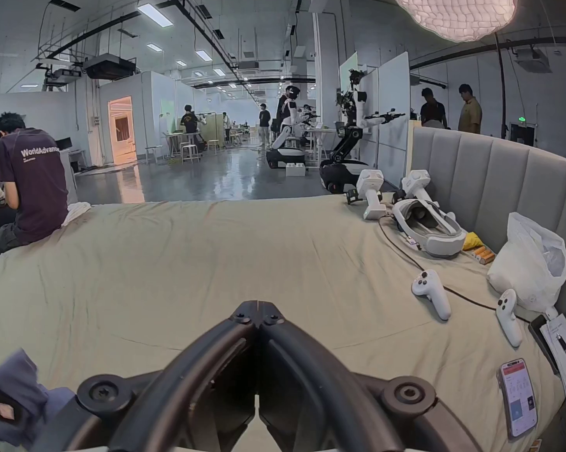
From the lens, point (369, 231) is about 0.719 m away.
Straight-line distance, point (133, 197) to point (181, 209): 2.737 m.
The distance between the lens and point (382, 264) is 0.544 m.
From the lens, point (353, 183) is about 2.518 m away.
Taking depth into account, point (371, 62) and point (196, 305) are 7.453 m apart.
